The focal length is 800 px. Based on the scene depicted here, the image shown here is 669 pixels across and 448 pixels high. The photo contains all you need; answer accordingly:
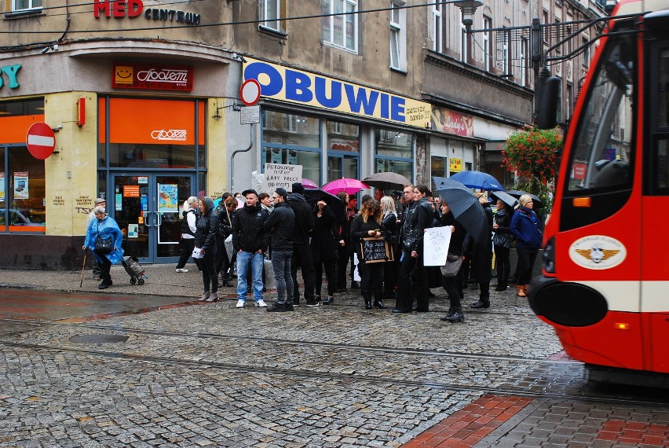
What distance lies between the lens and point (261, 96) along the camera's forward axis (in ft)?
62.8

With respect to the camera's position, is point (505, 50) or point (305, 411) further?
point (505, 50)

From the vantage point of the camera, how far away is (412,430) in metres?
5.59

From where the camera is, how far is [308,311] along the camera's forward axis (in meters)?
11.8

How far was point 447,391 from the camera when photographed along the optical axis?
22.1 feet

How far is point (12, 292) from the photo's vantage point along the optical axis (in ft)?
47.7

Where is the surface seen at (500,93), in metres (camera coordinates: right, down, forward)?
(6.81, -5.36, 32.75)

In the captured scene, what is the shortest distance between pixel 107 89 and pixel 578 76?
29293 millimetres

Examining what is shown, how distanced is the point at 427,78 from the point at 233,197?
14679mm

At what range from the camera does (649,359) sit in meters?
6.02

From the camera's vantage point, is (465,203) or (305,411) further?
(465,203)

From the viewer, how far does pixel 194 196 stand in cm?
1795

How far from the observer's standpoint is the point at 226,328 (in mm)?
10094

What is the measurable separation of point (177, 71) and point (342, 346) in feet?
37.0

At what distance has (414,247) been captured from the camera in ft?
35.9

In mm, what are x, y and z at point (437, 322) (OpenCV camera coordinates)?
(1357, 1295, 10500)

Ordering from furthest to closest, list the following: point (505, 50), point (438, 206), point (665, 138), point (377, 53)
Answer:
point (505, 50), point (377, 53), point (438, 206), point (665, 138)

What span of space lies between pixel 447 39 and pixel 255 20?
10.9 metres

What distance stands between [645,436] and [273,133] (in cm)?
1566

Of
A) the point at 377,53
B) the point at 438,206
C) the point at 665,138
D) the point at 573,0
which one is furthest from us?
the point at 573,0

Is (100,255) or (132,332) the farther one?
(100,255)

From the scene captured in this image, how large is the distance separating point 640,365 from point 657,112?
1.92 meters

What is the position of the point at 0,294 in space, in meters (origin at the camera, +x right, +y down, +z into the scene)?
(-5.94, 1.25, 14.22)
